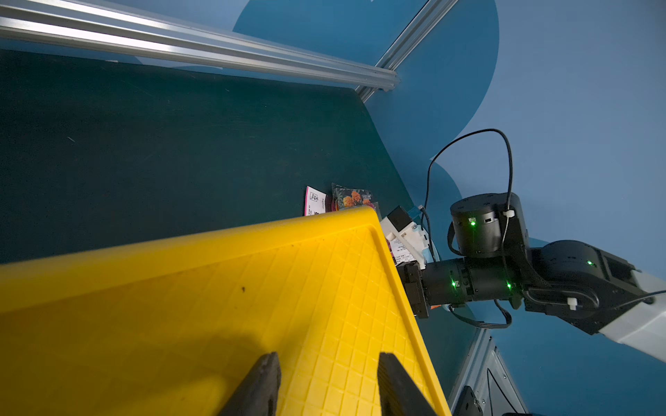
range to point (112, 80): 28 cm
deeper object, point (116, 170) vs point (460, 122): point (460, 122)
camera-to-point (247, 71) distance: 40 cm
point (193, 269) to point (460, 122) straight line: 64 cm
